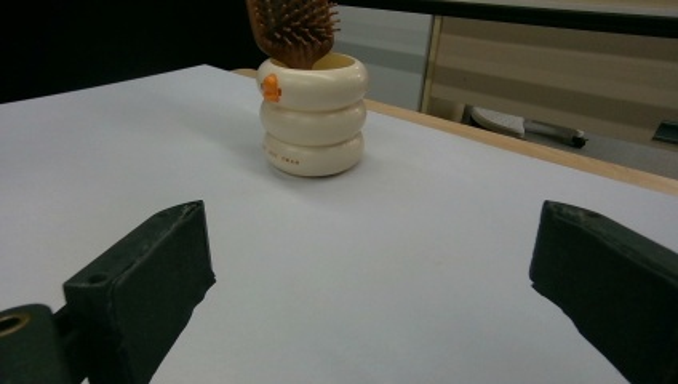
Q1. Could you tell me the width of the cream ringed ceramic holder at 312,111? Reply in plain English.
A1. The real-world width of the cream ringed ceramic holder at 312,111 is close to 0.096 metres.

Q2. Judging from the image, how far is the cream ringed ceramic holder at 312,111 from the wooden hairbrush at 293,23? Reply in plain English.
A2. A straight line from the cream ringed ceramic holder at 312,111 to the wooden hairbrush at 293,23 would be 0.081 metres long.

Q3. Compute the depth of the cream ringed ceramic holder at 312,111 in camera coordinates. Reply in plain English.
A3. The z-distance from the camera to the cream ringed ceramic holder at 312,111 is 0.294 metres.

